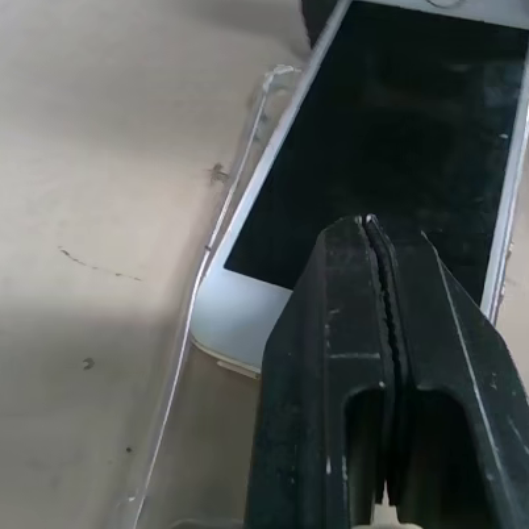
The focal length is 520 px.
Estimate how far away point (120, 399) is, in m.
0.09
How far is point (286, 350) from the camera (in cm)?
6.5
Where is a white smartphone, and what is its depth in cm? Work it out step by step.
Position in the image: (404, 124)
Edges: (261, 158), (513, 203)
Apparent span = sqrt((513 - 261)**2 + (203 - 158)**2) = 256 px
True span ~ 5.6 cm
Distance from the camera = focal length * true span / apparent span = 520 * 5.6 / 256 = 11.4 cm
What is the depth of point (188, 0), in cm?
16.2
